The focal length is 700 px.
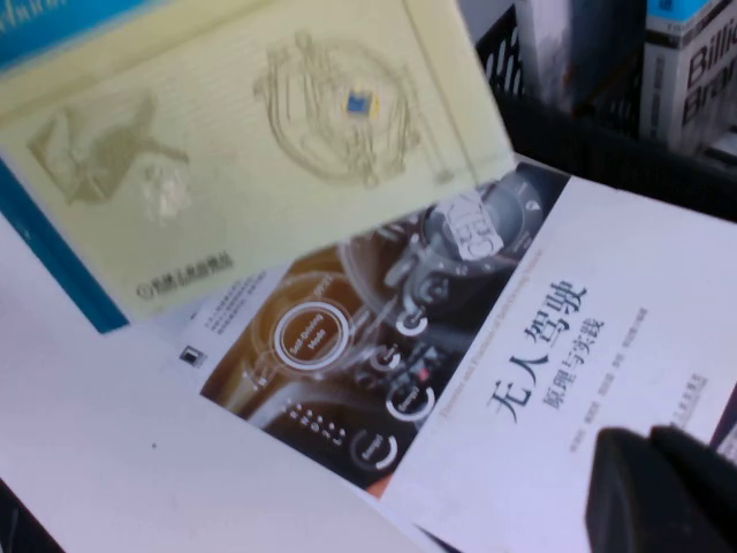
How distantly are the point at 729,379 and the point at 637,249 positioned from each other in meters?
0.073

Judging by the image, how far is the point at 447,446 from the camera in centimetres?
30.8

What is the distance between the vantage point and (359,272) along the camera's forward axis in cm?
36.7

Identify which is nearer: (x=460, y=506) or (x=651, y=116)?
(x=460, y=506)

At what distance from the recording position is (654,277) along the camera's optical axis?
32.5cm

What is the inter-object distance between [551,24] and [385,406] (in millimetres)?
243

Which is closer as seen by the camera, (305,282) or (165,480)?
(305,282)

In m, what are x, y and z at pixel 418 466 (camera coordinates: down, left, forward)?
(0.076, -0.023, 0.306)

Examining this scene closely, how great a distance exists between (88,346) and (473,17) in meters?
0.391

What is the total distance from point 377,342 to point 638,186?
6.63 inches

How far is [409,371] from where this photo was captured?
1.084 ft

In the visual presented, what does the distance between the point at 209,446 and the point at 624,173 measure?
29.1 centimetres

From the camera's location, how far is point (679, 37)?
1.132 feet

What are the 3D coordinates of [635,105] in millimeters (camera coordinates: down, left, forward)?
(-111, -160, 419)

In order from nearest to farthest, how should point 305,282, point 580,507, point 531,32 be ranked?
point 580,507
point 305,282
point 531,32

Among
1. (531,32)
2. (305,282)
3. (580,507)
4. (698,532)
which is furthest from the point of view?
(531,32)

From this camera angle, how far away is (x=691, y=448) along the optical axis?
10.6 cm

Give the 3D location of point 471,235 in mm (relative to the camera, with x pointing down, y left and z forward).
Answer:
(-29, -54, 362)

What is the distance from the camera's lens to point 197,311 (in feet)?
1.243

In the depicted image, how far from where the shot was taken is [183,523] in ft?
1.361

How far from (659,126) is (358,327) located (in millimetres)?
208

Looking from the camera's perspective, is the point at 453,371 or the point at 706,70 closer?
the point at 453,371

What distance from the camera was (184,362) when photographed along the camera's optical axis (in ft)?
1.191
